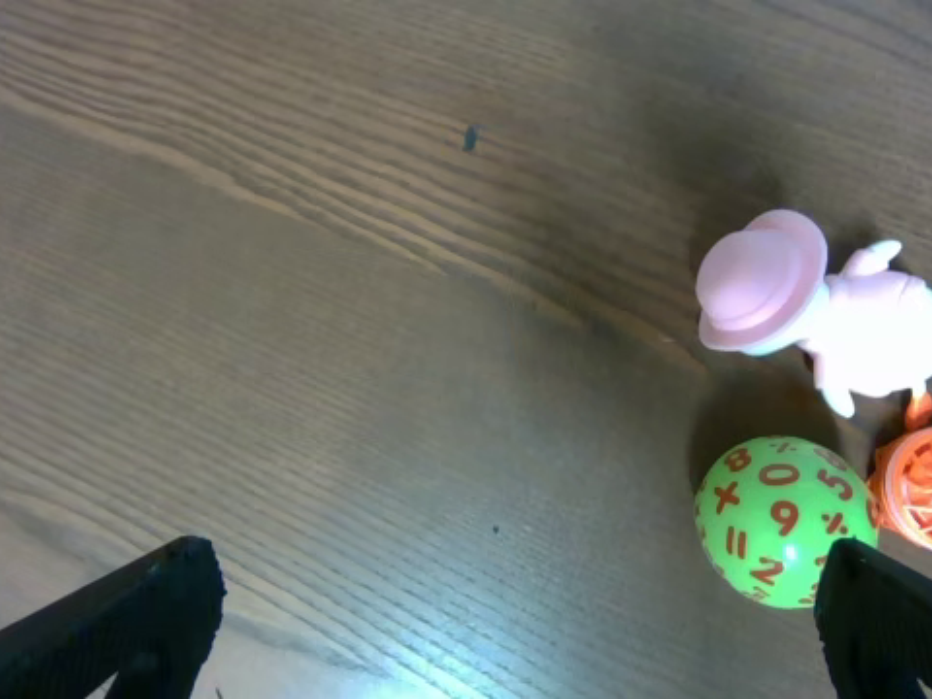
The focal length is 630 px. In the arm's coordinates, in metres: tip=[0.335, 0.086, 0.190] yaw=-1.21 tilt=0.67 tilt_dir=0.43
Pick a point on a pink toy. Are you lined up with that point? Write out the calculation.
Pink toy: at (872, 323)
Going straight down, the gripper lands at: (525, 516)
Gap right in the image ≈ 0.144 m
Gap up in the image ≈ 0.080 m
Image right, in the arm's axes = (cos(yaw), sin(yaw)) = (cos(-1.21), sin(-1.21)) = (0.353, -0.936)
Image up, in the arm's axes = (-sin(yaw), cos(yaw)) = (0.936, 0.353)
Move = gap right · image right + gap up · image up = 0.144 · (0.353, -0.936) + 0.080 · (0.936, 0.353) = (0.126, -0.107) m
New position = tip + move = (0.335, 0.086) + (0.126, -0.107) = (0.461, -0.021) m
Distance to move = √(0.126² + (-0.107)²) = 0.165 m
Lined up (within 0.02 m)? 0.165 ≥ 0.02, so no
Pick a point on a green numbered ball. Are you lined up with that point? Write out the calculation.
Green numbered ball: at (781, 496)
Going straight down, the gripper lands at: (525, 516)
Gap right in the image ≈ 0.094 m
Gap up in the image ≈ 0.011 m
Image right, in the arm's axes = (cos(yaw), sin(yaw)) = (cos(-1.21), sin(-1.21)) = (0.353, -0.936)
Image up, in the arm's axes = (-sin(yaw), cos(yaw)) = (0.936, 0.353)
Move = gap right · image right + gap up · image up = 0.094 · (0.353, -0.936) + 0.011 · (0.936, 0.353) = (0.043, -0.084) m
New position = tip + move = (0.335, 0.086) + (0.043, -0.084) = (0.378, 0.002) m
Distance to move = √(0.043² + (-0.084)²) = 0.094 m
Lined up (within 0.02 m)? 0.094 ≥ 0.02, so no
